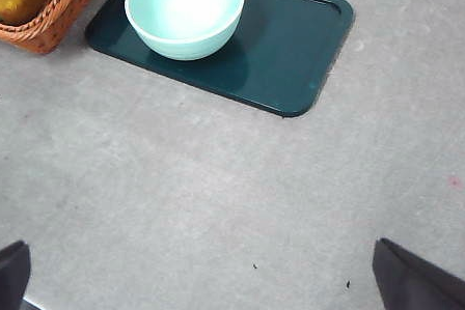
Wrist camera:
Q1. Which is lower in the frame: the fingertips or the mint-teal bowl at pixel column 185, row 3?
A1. The fingertips.

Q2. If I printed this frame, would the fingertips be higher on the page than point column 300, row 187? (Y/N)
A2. N.

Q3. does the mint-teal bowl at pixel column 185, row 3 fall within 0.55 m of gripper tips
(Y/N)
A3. Y.

